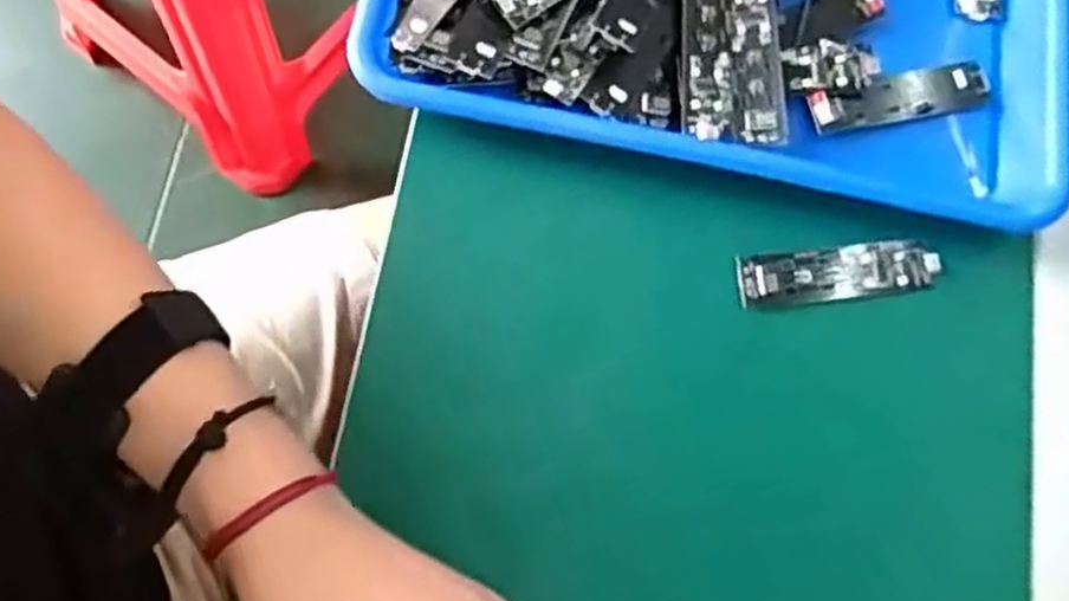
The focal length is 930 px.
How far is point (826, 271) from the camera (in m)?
0.419
